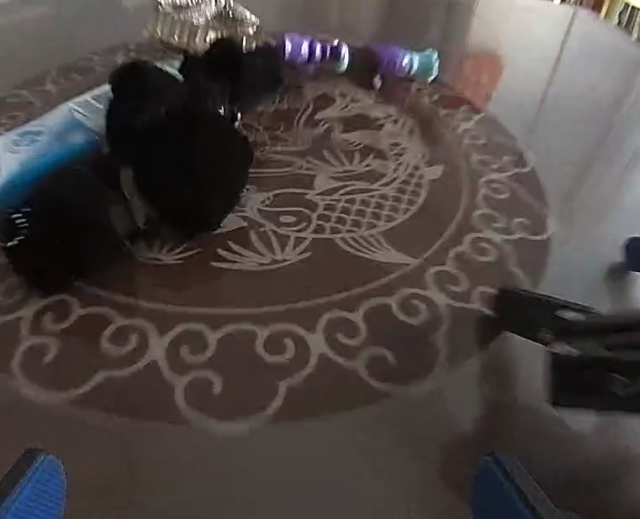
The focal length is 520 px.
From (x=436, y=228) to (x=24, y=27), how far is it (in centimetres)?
40.4

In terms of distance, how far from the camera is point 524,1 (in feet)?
2.069

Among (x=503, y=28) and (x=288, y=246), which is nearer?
(x=288, y=246)

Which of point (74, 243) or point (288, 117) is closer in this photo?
point (74, 243)

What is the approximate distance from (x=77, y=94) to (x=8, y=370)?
0.207m

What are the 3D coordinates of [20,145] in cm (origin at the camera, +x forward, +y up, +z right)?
(21.7, 5.9, -14.3)

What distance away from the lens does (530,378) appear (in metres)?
0.195

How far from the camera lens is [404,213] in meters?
0.253

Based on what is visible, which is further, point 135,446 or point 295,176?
point 295,176

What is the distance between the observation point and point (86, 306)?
0.619ft

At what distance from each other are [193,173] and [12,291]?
3.60 inches

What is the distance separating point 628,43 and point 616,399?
0.718 metres

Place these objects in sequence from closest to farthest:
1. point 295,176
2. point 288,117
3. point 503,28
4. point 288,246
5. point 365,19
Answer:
1. point 288,246
2. point 295,176
3. point 288,117
4. point 365,19
5. point 503,28

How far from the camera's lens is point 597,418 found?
0.186 metres

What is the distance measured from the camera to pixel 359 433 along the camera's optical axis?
0.170 m

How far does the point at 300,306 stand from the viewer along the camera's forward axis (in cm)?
20.4

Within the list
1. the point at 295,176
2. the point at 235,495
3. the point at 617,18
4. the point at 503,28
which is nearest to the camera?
the point at 235,495

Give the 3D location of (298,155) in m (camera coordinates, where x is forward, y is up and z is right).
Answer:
(0.274, 0.056, -0.011)

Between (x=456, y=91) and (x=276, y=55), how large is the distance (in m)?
0.164

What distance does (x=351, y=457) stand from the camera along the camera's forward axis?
0.163 meters

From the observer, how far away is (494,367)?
197 millimetres

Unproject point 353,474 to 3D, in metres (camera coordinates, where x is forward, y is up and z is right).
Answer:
(0.159, -0.070, 0.012)

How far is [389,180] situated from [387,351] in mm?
108
